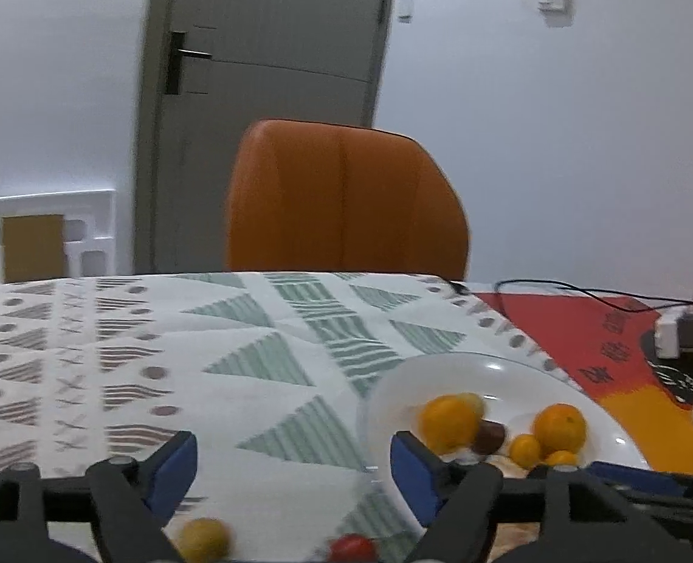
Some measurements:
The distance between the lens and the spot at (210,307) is 39 centimeters.
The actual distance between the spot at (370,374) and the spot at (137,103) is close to 141 centimeters.
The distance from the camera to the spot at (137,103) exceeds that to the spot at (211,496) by 114 centimeters.
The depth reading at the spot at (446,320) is 46 centimeters.
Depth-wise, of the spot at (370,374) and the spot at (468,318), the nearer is the spot at (370,374).
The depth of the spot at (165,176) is 149 centimeters.
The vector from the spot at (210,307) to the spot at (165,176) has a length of 128 centimeters.
